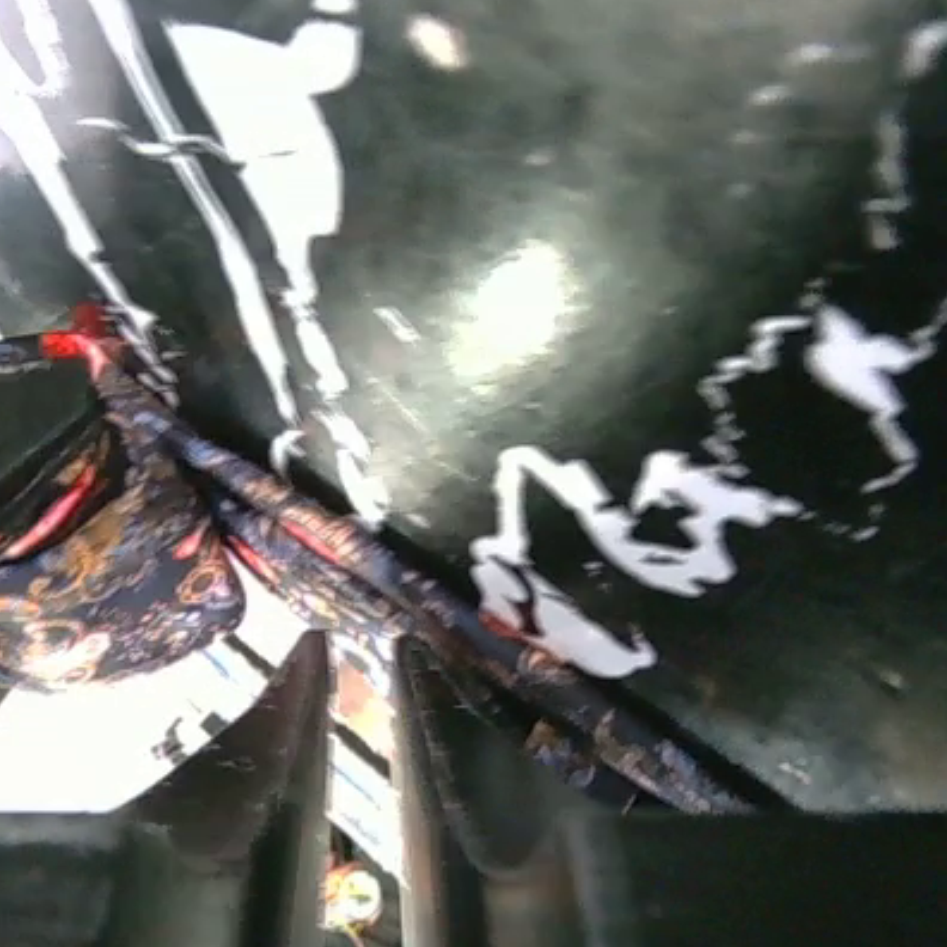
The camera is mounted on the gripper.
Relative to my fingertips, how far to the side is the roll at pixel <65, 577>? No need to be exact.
Left 5 centimetres.
